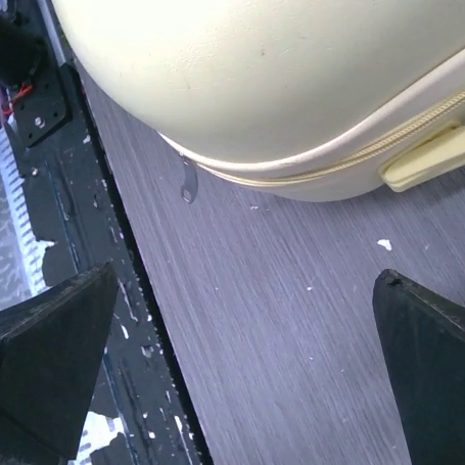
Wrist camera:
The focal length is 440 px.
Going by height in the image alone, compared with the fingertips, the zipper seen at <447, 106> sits higher.
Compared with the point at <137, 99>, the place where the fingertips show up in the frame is lower.
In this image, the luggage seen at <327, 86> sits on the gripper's right.
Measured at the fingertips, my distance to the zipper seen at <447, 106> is 115 mm.
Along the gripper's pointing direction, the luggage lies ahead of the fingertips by 55 mm.
